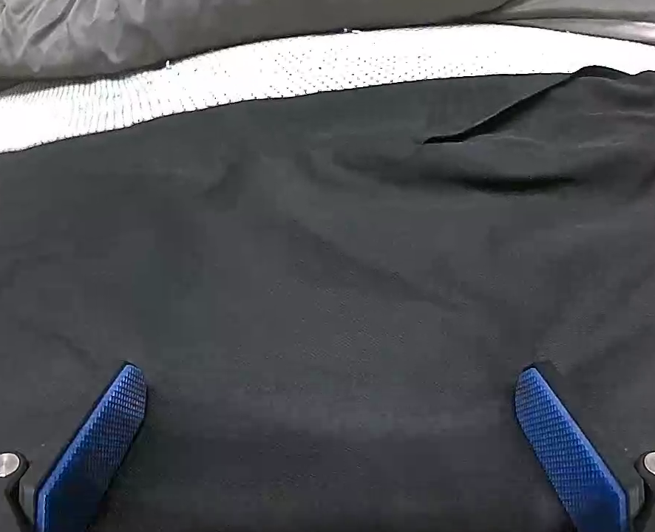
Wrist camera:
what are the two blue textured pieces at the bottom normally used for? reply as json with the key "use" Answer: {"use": "gripping things"}
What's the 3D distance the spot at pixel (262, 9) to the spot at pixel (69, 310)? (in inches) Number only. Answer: 17.2
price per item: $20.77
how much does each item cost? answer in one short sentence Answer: each item costs $20.77.
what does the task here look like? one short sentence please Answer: it looks like a gripper is about to handle some dark fabric.
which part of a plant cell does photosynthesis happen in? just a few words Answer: the chloroplasts
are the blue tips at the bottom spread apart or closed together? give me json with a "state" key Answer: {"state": "spread apart"}
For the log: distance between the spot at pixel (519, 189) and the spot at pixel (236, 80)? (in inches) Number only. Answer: 12.6
